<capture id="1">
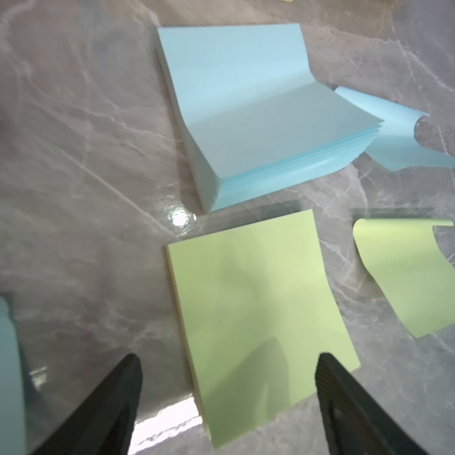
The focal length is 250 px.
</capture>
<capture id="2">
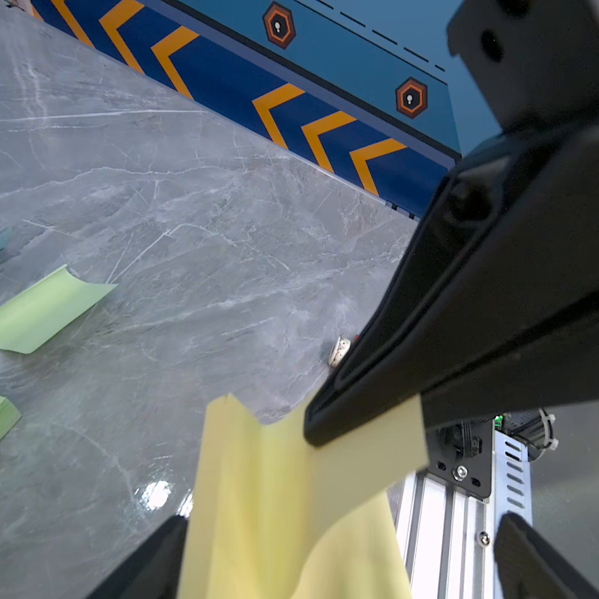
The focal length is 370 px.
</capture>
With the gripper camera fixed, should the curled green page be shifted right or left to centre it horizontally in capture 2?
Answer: right
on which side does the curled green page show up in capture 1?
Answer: right
